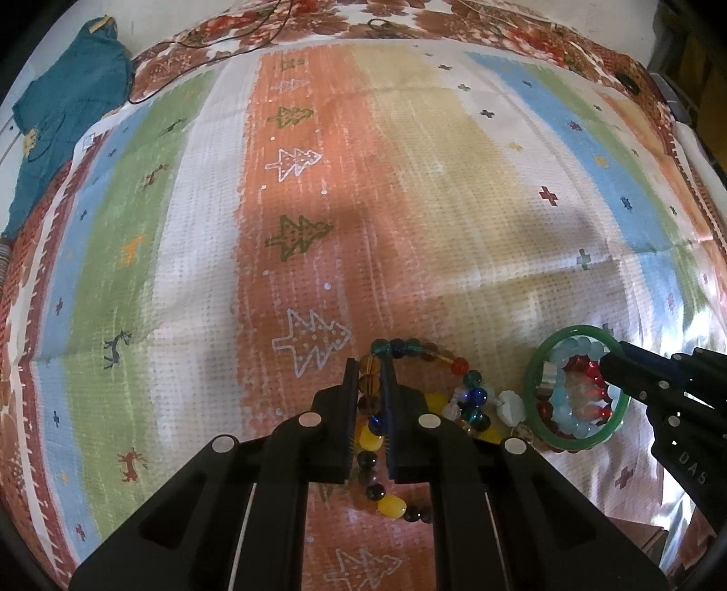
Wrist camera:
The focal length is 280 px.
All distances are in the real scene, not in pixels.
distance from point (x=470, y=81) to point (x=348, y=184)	244 mm.
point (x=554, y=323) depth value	147 mm.
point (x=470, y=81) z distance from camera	248 mm.
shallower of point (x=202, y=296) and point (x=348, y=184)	Point (x=202, y=296).
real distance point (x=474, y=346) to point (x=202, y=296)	162 mm.
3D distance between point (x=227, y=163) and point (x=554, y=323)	267 mm.
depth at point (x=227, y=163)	188 mm.
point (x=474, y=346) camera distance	144 mm.
